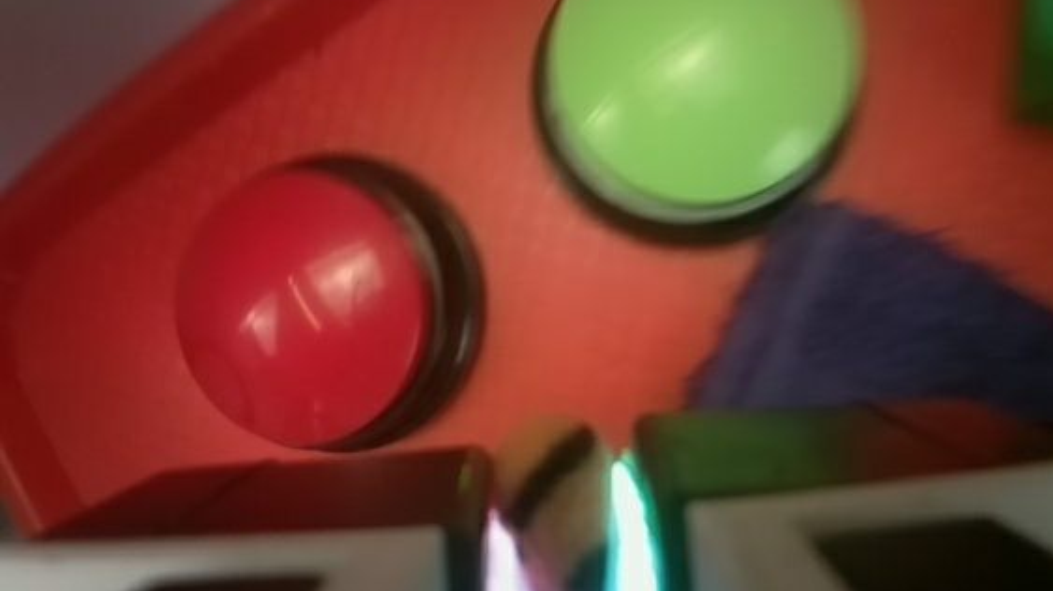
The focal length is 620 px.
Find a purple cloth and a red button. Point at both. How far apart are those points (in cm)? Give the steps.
Purple cloth: pixel (857, 311), depth ≈ 15.1 cm
Red button: pixel (305, 302), depth ≈ 14.9 cm
Offset across the image ≈ 13.6 cm
Depth offset = 15.1 − 14.9 = 0.2 cm
Total distance = √(offset across the image² + depth offset²) = √(13.6² + 0.2²) = 13.6 cm
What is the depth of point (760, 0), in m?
0.131
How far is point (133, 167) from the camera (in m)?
0.191
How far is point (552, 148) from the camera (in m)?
0.175
